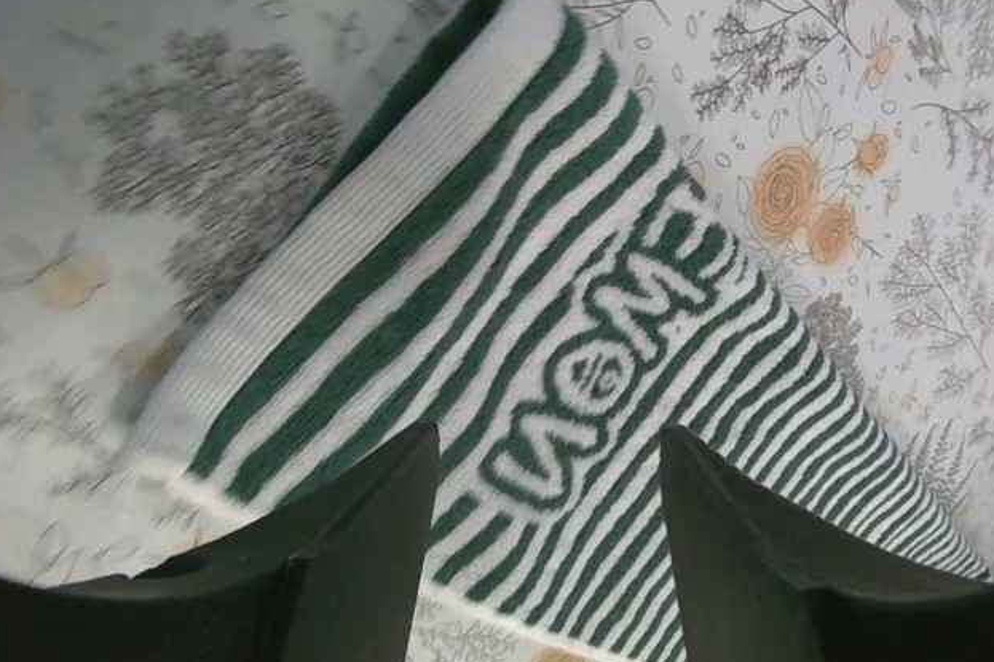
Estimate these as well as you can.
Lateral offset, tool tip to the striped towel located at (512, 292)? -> left 1.2 cm
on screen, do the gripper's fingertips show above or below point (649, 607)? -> above
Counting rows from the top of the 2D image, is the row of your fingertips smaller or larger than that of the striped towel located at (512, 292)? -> larger
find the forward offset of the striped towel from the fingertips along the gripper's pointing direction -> 7.0 cm
